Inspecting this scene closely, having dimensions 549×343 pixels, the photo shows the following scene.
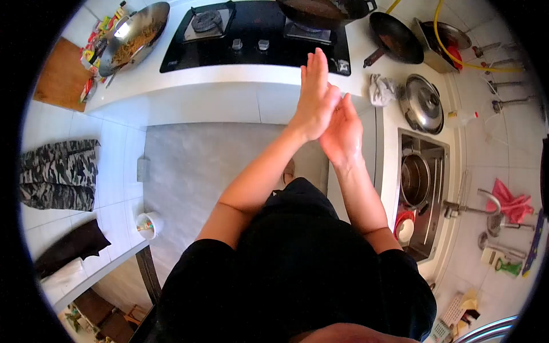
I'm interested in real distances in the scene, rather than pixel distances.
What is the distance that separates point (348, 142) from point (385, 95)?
0.447 meters

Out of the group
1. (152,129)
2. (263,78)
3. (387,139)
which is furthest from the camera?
(152,129)

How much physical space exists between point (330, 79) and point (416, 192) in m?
0.704

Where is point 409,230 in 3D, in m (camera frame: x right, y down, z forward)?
(0.690, 0.295, 0.772)

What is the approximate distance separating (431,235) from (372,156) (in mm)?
591

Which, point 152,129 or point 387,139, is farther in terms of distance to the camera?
point 152,129

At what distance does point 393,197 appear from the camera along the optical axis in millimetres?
584

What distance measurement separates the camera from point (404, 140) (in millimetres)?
688

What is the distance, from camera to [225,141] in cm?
124.3

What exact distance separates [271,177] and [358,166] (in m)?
0.157

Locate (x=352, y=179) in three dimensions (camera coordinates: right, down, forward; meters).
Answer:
(0.114, 0.003, 0.292)

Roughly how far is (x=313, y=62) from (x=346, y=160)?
17.8cm

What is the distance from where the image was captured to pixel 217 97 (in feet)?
3.507

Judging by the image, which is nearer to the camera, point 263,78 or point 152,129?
point 263,78

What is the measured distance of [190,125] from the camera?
1222mm

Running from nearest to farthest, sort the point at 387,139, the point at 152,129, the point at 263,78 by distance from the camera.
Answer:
1. the point at 263,78
2. the point at 387,139
3. the point at 152,129

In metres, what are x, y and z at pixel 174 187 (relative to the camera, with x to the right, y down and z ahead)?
(-0.941, 0.082, 1.241)

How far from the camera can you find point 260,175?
31.3cm

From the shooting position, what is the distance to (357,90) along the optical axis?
21.78 inches

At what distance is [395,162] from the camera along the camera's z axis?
58.2 centimetres

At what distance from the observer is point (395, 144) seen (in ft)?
1.902

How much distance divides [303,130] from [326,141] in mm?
56
